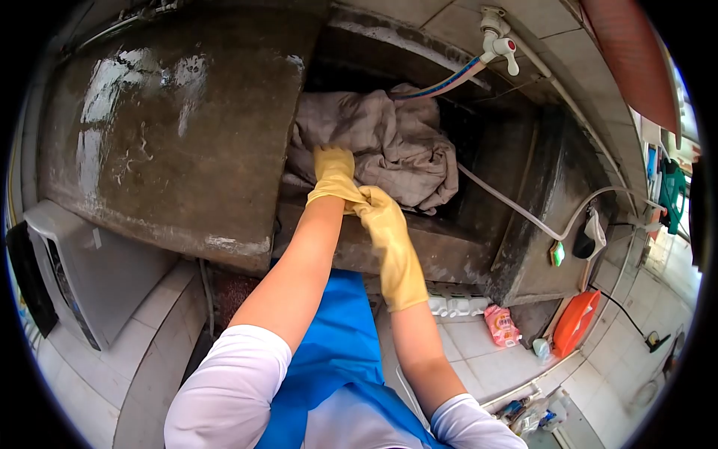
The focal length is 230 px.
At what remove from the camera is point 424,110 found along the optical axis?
639 mm

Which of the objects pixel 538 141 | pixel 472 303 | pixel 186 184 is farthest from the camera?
pixel 472 303

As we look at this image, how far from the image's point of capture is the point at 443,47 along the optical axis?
1.340 feet

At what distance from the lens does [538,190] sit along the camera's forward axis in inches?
19.24

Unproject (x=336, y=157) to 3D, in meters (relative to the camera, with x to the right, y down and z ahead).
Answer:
(-0.044, -0.124, 0.479)

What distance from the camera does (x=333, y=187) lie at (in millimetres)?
381

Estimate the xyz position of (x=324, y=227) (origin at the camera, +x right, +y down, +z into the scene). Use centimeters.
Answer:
(-4.2, 1.6, 29.4)

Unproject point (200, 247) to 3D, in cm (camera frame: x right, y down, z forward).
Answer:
(-32.1, 6.7, 39.1)

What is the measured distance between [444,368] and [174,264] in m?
1.250

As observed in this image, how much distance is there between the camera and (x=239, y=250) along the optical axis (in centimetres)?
41.3

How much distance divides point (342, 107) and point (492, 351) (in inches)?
54.16

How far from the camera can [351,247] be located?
1.782ft

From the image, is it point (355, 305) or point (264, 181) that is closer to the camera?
point (264, 181)

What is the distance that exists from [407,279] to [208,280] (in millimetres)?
1282

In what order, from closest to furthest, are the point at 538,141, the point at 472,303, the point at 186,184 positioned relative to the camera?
the point at 186,184 → the point at 538,141 → the point at 472,303

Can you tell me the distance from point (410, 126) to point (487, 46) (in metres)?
0.421

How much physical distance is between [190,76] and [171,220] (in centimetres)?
29.8

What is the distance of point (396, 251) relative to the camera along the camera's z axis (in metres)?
0.372

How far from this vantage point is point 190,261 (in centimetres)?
101.8

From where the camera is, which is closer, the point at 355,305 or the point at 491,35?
the point at 491,35

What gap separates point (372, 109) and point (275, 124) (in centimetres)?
30.5

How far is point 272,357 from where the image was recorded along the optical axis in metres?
0.166

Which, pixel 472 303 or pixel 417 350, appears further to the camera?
pixel 472 303
